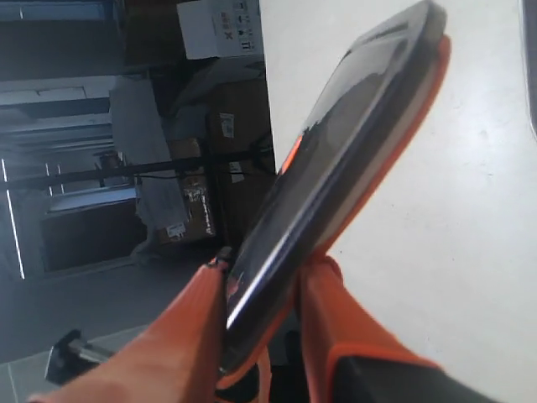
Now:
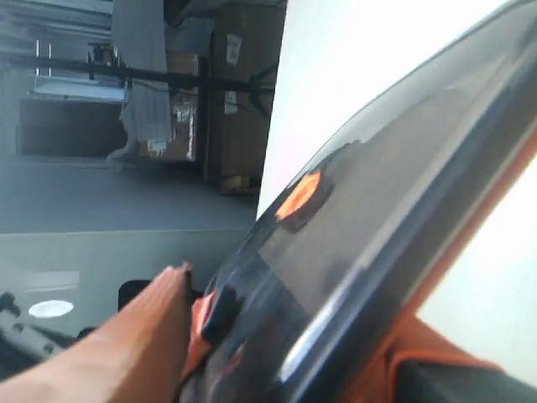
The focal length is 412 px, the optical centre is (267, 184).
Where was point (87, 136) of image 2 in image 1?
[108, 239]
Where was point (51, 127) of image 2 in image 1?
[73, 239]
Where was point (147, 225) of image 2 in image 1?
hidden
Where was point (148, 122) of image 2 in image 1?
[163, 210]
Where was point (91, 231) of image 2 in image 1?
[129, 330]
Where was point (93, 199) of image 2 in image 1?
[125, 298]
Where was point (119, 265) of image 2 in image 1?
hidden
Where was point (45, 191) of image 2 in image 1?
[78, 301]
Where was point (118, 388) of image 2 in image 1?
on the gripper
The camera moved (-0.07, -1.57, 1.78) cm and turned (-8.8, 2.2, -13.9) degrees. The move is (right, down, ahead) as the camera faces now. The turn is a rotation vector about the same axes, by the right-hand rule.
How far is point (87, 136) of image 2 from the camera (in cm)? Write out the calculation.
Same point in image 1: (108, 239)
Lens distortion: small
With the camera's turn undone = (108, 239) rotated by (8.8, -2.2, 13.9) degrees = (89, 134)
Shift in x = 89 - 87 = 2 px, too small to triangulate
Depth by eye: about 236.0 cm
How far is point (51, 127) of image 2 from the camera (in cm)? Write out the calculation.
Same point in image 1: (73, 239)
Lens distortion: small
With the camera's turn undone = (73, 239) rotated by (8.8, -2.2, 13.9) degrees = (53, 125)
Shift in x = 53 - 51 = 2 px, too small to triangulate
Depth by eye: about 231.3 cm
